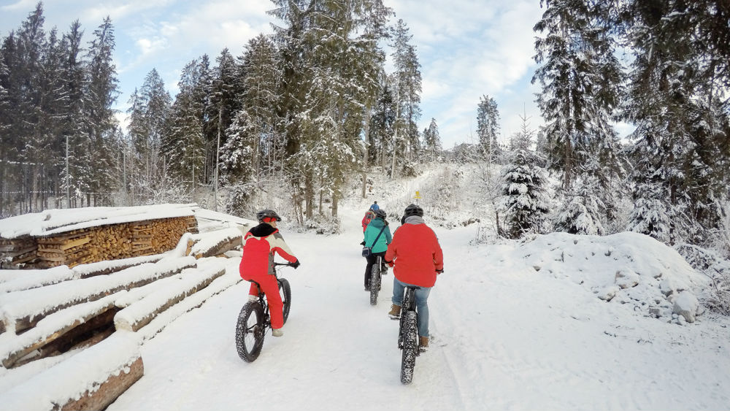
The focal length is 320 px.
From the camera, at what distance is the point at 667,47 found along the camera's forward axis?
14.0ft

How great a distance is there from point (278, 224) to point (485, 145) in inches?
597

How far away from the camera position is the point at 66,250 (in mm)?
7754

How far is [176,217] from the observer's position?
11438 mm

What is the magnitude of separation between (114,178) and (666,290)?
127ft

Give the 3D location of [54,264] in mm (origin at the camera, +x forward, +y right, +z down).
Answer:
(7688, -7439, 1416)

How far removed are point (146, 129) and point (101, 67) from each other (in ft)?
25.6

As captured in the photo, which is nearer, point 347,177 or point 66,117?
point 347,177

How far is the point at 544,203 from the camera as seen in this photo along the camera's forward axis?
1306cm

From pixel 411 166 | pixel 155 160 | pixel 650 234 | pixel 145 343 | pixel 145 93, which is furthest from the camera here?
pixel 145 93

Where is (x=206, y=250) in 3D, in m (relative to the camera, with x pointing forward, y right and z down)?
(9.89, -4.89, 1.39)

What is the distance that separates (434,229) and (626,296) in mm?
14755

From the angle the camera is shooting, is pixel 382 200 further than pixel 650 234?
Yes

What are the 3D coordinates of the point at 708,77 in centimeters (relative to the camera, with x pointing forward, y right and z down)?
(433, 464, -173)

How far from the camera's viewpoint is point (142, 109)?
45.7 m

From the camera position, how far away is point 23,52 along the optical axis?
37.5 metres

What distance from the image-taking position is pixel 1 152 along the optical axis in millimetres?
32062

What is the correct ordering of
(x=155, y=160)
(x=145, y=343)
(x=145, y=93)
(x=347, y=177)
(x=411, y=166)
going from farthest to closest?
(x=145, y=93)
(x=411, y=166)
(x=155, y=160)
(x=347, y=177)
(x=145, y=343)

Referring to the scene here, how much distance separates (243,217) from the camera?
23.3 m

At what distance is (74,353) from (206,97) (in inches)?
1224

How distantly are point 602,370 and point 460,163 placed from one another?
31241 mm

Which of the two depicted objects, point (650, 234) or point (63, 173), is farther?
point (63, 173)

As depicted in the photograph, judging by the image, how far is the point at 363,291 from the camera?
773 cm
